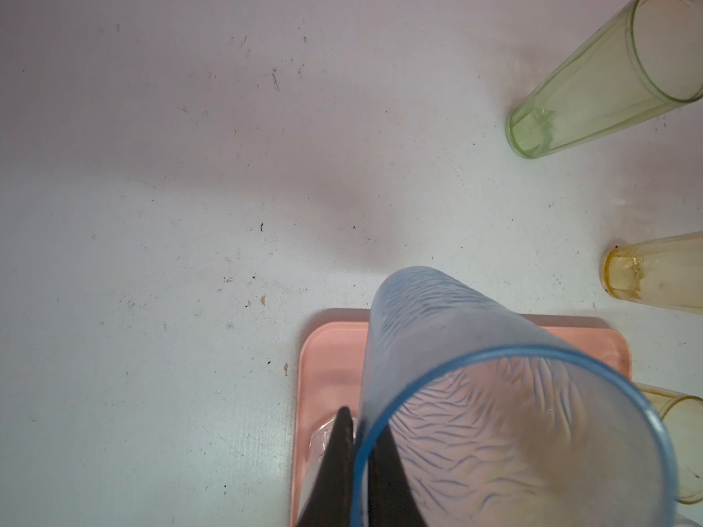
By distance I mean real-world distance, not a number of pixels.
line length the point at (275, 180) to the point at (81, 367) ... 21.9 cm
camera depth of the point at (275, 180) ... 28.5 cm
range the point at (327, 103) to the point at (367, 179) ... 8.0 cm
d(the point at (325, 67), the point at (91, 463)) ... 39.1 cm
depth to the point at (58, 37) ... 25.6 cm
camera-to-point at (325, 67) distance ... 29.7 cm
